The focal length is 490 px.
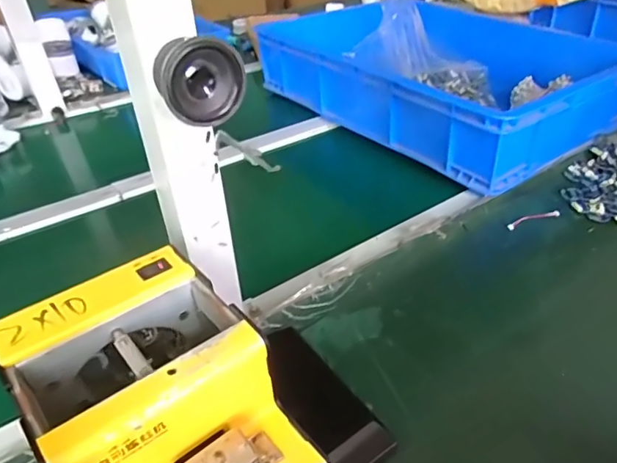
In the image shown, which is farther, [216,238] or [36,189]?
[36,189]

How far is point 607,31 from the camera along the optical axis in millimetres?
1197

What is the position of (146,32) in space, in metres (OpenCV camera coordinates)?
(-0.097, -0.120, 0.316)

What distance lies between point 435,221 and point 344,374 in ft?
0.820

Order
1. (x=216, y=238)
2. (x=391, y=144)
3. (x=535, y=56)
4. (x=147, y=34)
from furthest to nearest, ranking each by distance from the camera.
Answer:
(x=535, y=56) → (x=391, y=144) → (x=216, y=238) → (x=147, y=34)

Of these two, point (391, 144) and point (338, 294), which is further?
point (391, 144)

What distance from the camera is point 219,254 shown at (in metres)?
0.425

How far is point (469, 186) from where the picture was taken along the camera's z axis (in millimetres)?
675

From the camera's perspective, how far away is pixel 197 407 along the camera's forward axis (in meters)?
0.304

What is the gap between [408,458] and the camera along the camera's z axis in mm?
375

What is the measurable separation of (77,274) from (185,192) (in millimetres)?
842

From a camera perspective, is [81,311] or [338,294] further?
[338,294]

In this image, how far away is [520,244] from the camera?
595 millimetres

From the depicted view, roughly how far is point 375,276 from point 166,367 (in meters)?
0.306

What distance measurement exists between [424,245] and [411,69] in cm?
41.8

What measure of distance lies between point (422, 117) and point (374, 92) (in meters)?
0.102

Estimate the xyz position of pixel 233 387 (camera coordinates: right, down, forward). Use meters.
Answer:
(-0.047, 0.100, 0.314)

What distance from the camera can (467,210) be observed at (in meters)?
0.626

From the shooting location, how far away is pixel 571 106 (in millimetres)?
668

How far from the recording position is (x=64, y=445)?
245mm

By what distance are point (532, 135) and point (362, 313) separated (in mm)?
360

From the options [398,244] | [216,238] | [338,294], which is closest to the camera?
[216,238]

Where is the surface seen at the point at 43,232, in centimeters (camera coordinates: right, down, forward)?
(-54.0, 0.7, 106.8)
